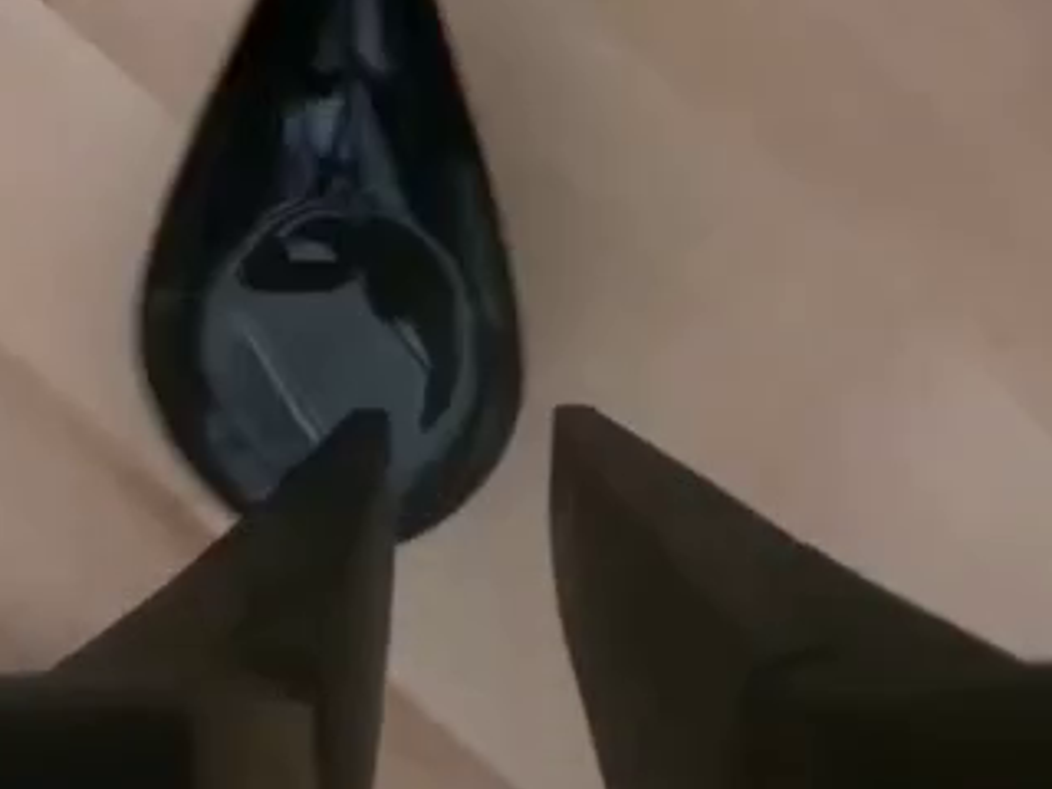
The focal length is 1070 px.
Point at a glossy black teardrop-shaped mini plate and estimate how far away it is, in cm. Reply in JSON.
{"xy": [330, 235], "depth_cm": 13.0}
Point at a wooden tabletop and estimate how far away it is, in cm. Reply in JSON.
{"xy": [1043, 166], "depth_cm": 12.9}
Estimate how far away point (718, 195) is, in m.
0.137
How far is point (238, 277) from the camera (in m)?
0.133
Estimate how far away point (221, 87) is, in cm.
13.3
